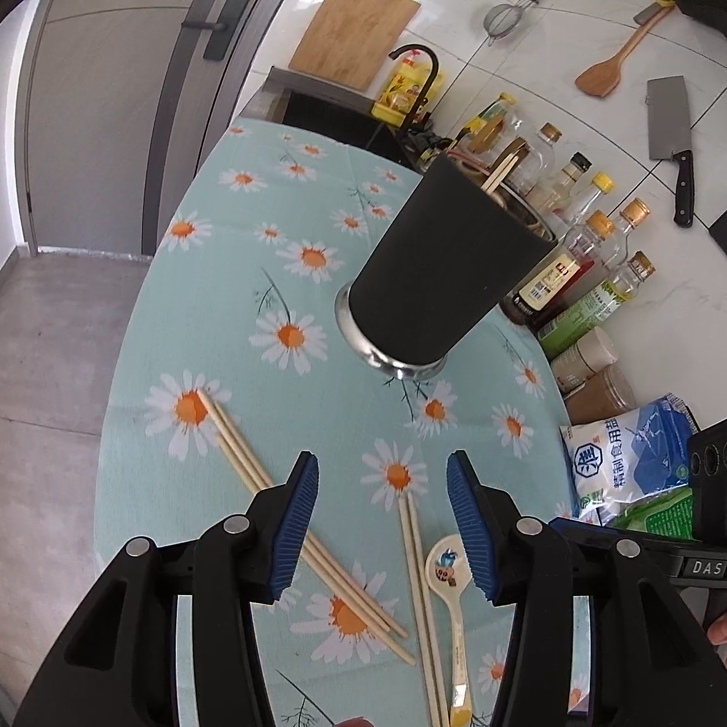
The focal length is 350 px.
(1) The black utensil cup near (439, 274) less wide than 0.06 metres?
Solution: nope
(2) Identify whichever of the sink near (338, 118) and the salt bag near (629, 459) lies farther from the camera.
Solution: The farther one is the sink.
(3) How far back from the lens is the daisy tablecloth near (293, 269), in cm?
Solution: Estimated at 30.2 centimetres.
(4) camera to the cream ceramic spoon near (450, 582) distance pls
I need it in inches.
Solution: Its depth is about 8.1 inches.
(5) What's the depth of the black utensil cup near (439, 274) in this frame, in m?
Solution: The camera is 0.222 metres from the black utensil cup near (439, 274).
